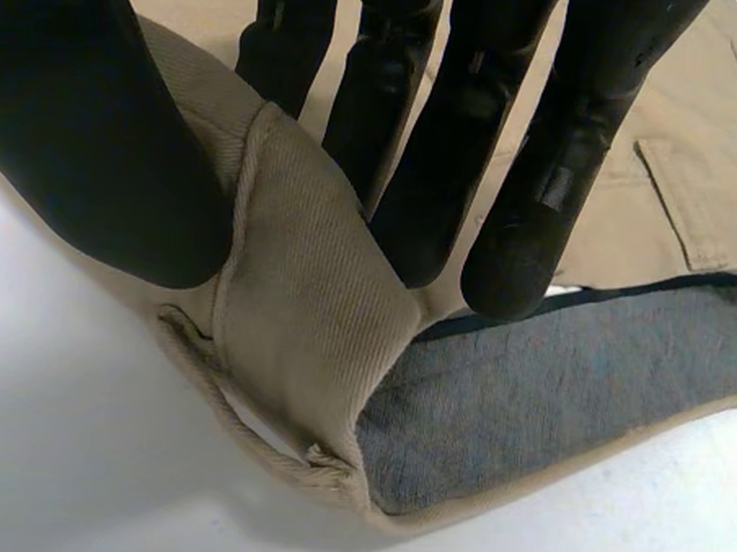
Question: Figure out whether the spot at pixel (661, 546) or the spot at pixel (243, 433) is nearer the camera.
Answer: The spot at pixel (243, 433)

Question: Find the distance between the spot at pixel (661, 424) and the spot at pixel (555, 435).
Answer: Roughly 4.4cm

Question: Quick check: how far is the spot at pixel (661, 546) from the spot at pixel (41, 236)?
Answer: Roughly 17.7cm

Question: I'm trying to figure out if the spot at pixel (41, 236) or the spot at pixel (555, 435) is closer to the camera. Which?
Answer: The spot at pixel (41, 236)

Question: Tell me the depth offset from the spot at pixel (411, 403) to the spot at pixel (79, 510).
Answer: Roughly -5.0cm

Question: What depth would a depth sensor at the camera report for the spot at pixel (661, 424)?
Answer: Roughly 20.1cm

